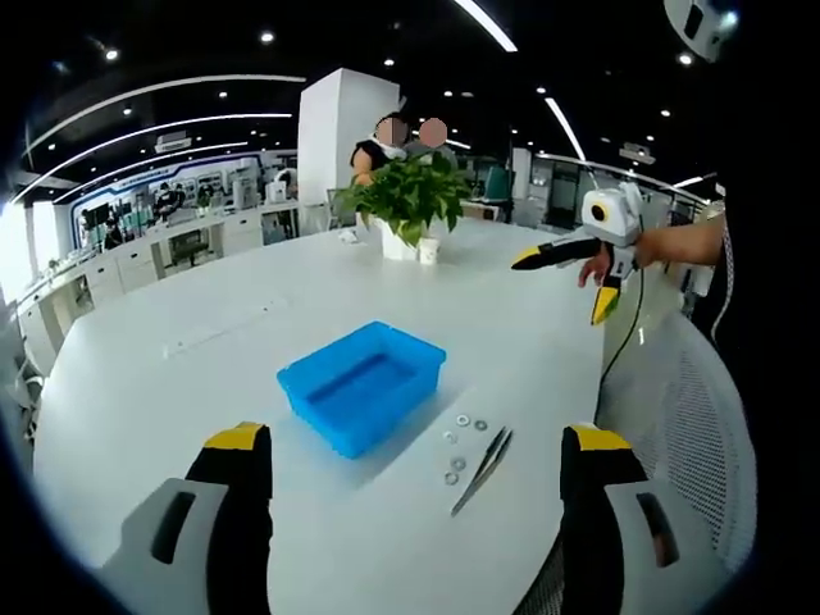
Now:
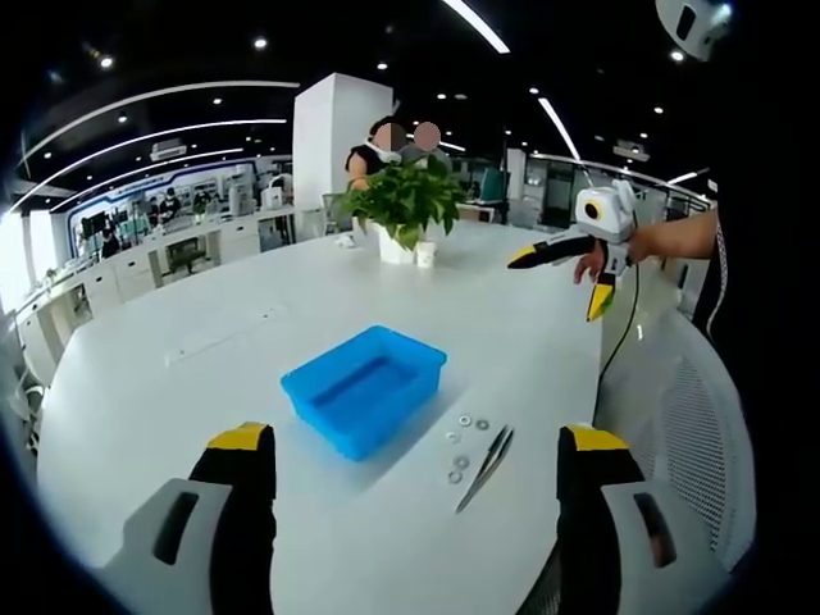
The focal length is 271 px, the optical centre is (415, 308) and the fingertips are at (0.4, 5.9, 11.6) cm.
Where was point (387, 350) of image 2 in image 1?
[386, 347]
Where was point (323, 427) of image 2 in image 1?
[319, 424]
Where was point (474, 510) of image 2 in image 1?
[471, 512]
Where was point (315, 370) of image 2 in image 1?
[312, 366]
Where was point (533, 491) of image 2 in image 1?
[533, 492]
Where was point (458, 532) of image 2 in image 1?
[454, 533]
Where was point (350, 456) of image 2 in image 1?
[345, 454]
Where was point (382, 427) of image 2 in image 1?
[379, 425]
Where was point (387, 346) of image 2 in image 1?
[386, 343]
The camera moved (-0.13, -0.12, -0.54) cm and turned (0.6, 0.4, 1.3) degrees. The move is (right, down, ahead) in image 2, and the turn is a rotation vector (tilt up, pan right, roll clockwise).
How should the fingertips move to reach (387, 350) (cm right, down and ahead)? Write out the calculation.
Same point in image 1: (386, 347)
Lens distortion: small
Corrected for the turn = (386, 347) rotated by (-0.6, -0.4, -1.3) degrees = (385, 351)
Shift in x = 385 − 387 = -2 px, too small to triangulate
Estimated depth ≈ 38.2 cm
Right of the camera = (x − centre x) × depth / focal length = (387 − 415) × 38.2 / 271 = -3.9 cm
Down from the camera = (y − centre y) × depth / focal length = (350 − 308) × 38.2 / 271 = 5.9 cm
Offset = (right, down, depth) − fingertips = (-3.9, 5.9, 38.2) − (0.4, 5.9, 11.6) = (-4.3, 0.0, 26.6) cm
If I closed now, would that point be between the fingertips? no
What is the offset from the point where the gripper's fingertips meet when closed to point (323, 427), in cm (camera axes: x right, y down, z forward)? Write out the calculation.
Same point in image 1: (319, 424)
Lens distortion: too large to triangulate
Estimated depth ≈ 22.7 cm
Right of the camera ≈ -8.6 cm
Down from the camera ≈ 11.2 cm
Offset = (right, down, depth) − fingertips = (-8.6, 11.2, 22.7) − (0.4, 5.9, 11.6) = (-9.0, 5.3, 11.1) cm
If I closed now, would that point be between the fingertips? no
